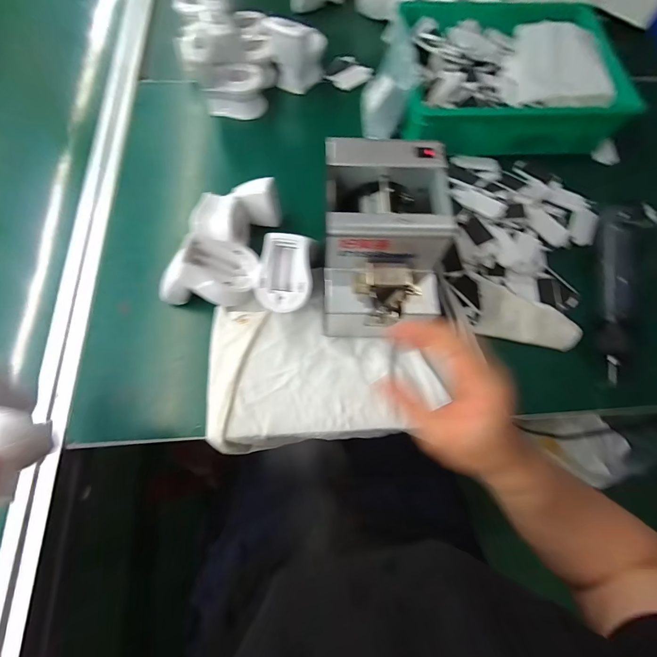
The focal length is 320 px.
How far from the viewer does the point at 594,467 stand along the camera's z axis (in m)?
0.705

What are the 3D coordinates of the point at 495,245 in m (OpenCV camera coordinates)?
(0.224, -0.111, 0.436)

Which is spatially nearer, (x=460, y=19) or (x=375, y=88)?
(x=375, y=88)

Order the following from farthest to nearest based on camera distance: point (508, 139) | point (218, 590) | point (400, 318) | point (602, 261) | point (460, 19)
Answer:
point (460, 19) > point (508, 139) > point (602, 261) > point (218, 590) > point (400, 318)

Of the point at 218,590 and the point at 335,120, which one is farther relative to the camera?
the point at 335,120

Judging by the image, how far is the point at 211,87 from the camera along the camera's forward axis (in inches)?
19.49

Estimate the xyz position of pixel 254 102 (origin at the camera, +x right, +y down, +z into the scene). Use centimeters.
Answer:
(-12.2, -37.1, 53.3)

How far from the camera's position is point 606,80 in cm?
48.5

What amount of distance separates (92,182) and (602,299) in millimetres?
732

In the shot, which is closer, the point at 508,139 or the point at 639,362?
the point at 639,362

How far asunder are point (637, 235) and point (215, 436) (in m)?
0.615

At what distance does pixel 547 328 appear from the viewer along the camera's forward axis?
1.354 ft

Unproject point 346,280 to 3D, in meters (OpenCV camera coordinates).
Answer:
(0.020, -0.053, 0.360)

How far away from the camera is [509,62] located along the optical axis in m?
0.551

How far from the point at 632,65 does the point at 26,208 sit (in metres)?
2.361

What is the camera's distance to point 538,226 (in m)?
0.475

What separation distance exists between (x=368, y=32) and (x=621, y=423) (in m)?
1.049

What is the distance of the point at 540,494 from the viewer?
0.892 feet

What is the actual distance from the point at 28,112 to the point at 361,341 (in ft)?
6.935

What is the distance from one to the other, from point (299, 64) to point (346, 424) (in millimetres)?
560

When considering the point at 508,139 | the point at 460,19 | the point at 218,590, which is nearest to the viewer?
the point at 218,590

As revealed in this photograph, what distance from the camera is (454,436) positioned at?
0.236 m

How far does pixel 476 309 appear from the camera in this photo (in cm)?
42.8
